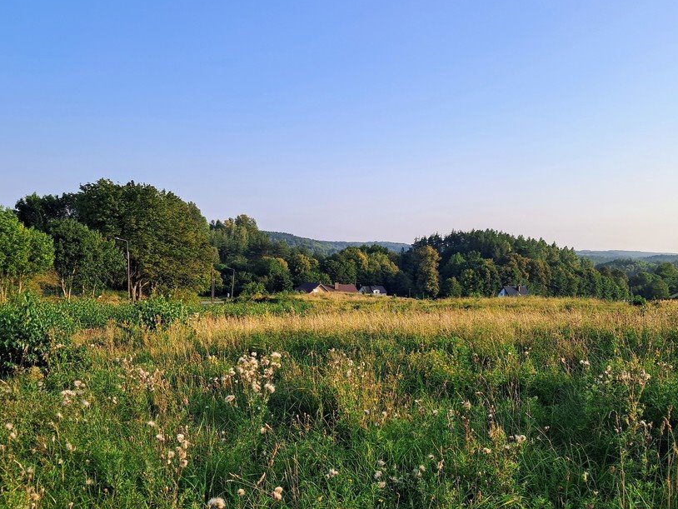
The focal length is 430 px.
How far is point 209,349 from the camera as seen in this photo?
24.6 ft

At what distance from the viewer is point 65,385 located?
5.31m

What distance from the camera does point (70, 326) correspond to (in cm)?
757

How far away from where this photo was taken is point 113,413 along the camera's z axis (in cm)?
423

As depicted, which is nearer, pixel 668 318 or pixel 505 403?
pixel 505 403

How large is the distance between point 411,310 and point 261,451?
40.3ft

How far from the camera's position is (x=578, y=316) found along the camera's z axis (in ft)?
28.7

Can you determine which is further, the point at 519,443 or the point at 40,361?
the point at 40,361

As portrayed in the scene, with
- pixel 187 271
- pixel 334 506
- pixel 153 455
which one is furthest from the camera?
pixel 187 271

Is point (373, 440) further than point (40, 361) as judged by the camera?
No

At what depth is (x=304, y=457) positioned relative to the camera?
123 inches

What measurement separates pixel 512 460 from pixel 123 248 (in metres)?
45.2

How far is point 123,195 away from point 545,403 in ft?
155

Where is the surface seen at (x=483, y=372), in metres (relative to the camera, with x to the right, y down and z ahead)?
(1.71, 1.41, 4.97)

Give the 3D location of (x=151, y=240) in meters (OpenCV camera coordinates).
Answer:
(-18.13, -1.24, 43.10)

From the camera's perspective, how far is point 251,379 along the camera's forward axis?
14.5ft

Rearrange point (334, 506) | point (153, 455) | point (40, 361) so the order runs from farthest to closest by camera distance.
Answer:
point (40, 361) → point (153, 455) → point (334, 506)

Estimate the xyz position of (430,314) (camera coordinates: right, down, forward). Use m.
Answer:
(2.41, 1.60, 11.22)

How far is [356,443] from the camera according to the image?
11.1 feet

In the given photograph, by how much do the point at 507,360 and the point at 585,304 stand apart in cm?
2339

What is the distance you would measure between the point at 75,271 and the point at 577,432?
139ft

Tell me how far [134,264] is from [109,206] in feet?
20.2

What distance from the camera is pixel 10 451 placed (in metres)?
3.04
